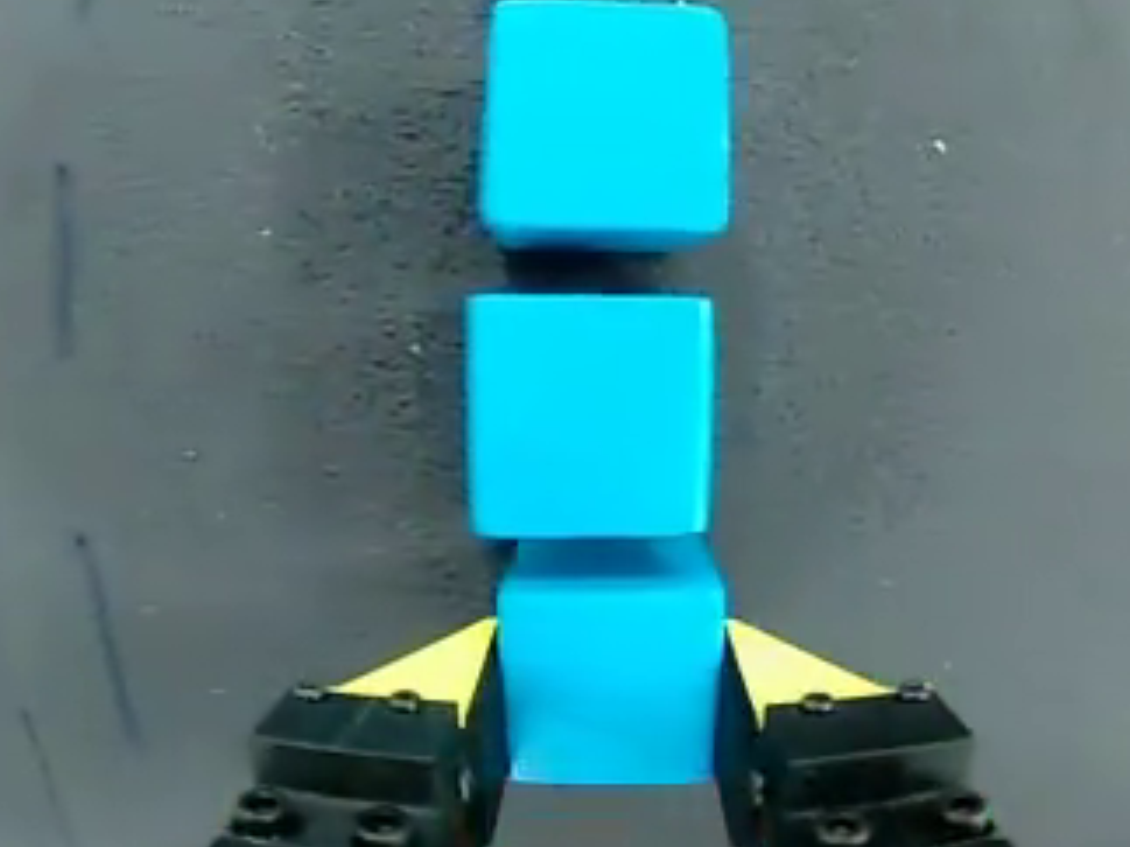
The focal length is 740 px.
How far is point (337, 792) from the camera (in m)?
0.07
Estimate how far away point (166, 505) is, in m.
0.11
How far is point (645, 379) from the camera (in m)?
0.09
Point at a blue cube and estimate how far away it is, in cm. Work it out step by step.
Pixel: (610, 92)
Endpoints: (484, 126), (729, 126)
Size in the image = 729 - 484 = 245 px
True size: about 3.0 cm
Depth = focal length * true size / size in the image = 740 * 3.0 / 245 = 9.1 cm
